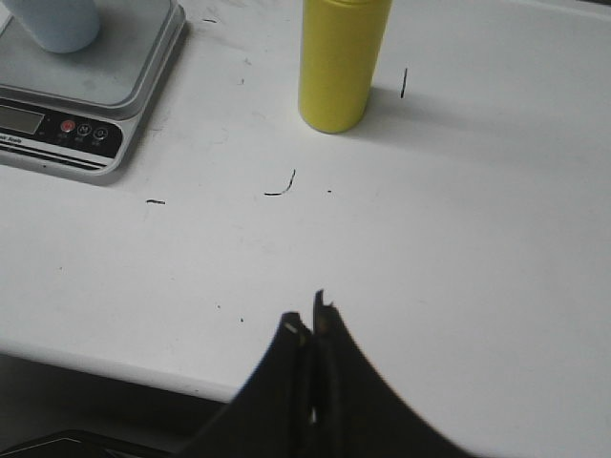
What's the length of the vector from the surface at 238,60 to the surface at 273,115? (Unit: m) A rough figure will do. 0.08 m
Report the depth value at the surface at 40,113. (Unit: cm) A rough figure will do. 40 cm
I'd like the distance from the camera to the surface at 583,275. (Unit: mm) 384 mm
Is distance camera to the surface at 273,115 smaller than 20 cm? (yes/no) no
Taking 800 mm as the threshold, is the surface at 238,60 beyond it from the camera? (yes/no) no
